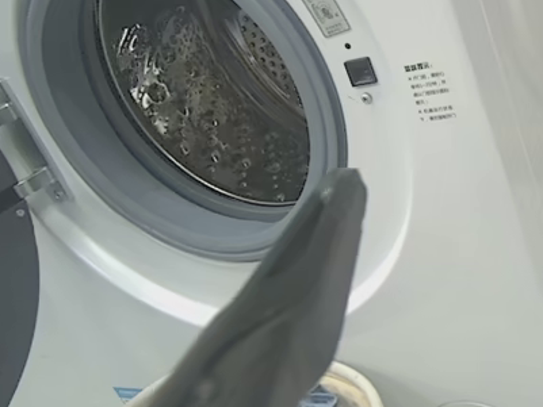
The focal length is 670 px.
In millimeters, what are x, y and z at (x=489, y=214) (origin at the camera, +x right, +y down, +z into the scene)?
(162, 12, 504)

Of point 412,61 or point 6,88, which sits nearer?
point 412,61

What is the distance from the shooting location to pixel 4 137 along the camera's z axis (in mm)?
771

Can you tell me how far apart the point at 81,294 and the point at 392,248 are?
16.13 inches

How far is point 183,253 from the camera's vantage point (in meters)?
0.773

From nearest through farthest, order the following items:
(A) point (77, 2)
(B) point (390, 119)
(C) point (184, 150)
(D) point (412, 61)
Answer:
(D) point (412, 61) → (B) point (390, 119) → (A) point (77, 2) → (C) point (184, 150)

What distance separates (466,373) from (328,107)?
273mm

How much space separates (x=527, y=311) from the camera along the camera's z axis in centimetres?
53.8

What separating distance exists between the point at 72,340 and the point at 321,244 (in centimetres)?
88.6

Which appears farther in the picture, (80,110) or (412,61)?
(80,110)

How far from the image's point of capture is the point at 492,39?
47.6 cm

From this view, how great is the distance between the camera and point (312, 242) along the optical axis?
98mm

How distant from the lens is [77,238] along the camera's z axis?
83.1 cm

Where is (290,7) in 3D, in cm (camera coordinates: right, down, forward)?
(1.0, -15.1, 52.5)

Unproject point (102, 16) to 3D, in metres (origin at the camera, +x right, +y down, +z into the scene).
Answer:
(-0.170, -0.193, 0.748)

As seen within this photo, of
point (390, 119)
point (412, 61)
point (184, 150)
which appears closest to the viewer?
point (412, 61)

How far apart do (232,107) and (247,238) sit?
0.139 m

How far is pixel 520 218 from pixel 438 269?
0.304 feet

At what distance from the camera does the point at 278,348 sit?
8.6 cm

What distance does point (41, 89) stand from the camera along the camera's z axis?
0.733 meters

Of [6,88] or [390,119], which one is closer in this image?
[390,119]

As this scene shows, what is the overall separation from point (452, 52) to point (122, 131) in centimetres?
44.5

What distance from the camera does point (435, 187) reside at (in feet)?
1.696
